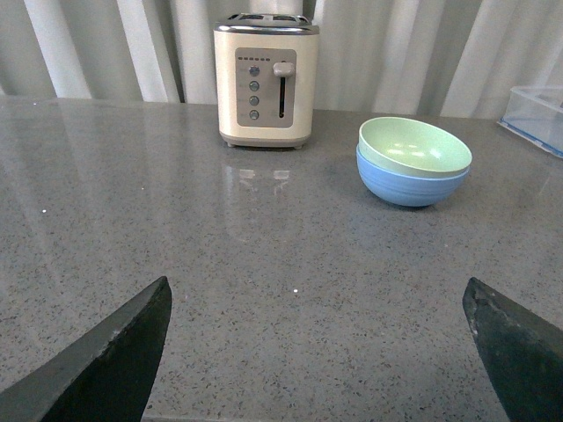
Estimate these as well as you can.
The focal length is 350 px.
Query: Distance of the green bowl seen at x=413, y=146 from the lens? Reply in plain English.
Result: Its depth is about 19.1 inches.
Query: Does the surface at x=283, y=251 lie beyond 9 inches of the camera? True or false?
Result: True.
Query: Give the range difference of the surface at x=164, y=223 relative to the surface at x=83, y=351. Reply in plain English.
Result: Roughly 12.6 inches.
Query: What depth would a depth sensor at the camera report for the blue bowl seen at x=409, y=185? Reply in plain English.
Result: It's about 15.3 inches away.
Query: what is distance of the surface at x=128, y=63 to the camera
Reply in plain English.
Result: The depth is 29.8 inches.
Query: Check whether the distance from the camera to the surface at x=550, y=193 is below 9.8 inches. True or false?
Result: False.
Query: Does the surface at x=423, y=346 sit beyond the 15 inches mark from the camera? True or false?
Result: False.
